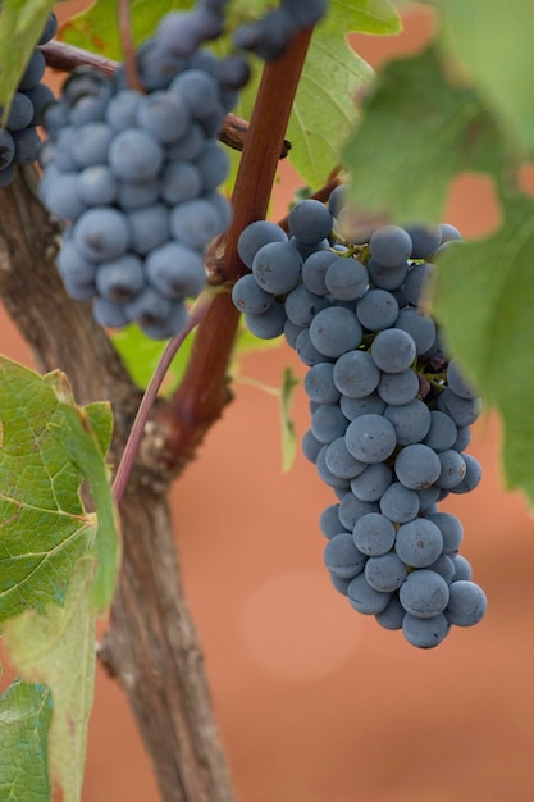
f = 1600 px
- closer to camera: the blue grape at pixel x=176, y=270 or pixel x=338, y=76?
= blue grape at pixel x=176, y=270
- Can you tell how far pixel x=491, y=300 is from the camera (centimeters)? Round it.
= 41
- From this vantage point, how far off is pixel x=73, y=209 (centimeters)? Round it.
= 41
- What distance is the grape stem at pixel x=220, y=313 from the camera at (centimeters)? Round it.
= 58
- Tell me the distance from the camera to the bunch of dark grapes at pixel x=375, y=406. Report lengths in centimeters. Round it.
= 51
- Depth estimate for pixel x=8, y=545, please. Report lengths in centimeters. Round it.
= 56
